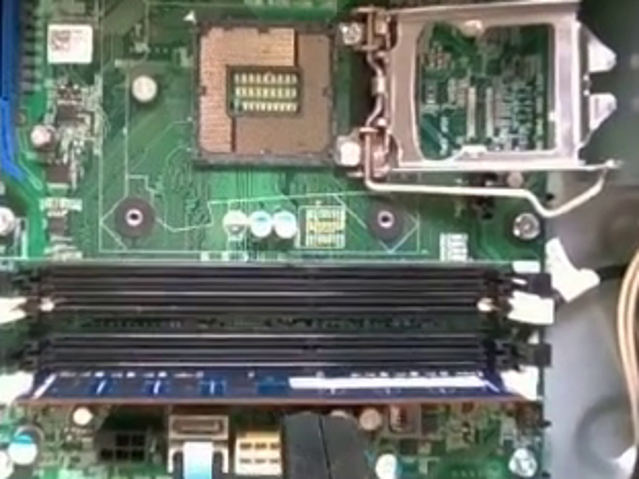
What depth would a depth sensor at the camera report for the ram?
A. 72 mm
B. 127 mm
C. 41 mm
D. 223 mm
D. 223 mm

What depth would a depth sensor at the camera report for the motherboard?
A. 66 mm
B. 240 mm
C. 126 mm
B. 240 mm

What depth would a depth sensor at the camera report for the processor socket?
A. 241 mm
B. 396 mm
A. 241 mm

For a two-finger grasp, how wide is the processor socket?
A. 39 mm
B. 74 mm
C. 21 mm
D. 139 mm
A. 39 mm

